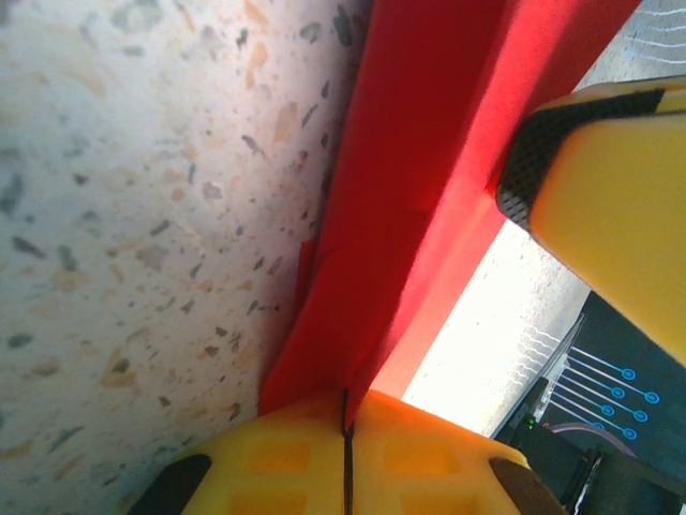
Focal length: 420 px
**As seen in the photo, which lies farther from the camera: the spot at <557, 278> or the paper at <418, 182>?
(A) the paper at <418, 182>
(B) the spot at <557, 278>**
B

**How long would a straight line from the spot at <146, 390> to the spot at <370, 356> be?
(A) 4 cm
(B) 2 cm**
A

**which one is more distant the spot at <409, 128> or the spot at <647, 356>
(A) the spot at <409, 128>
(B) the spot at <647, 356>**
B

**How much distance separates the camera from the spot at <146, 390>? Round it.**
5 cm

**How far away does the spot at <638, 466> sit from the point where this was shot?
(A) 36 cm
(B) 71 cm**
A

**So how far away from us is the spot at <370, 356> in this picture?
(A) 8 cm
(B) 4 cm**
A

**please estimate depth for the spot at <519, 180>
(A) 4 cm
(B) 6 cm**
B

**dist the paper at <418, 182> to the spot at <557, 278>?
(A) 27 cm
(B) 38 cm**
A

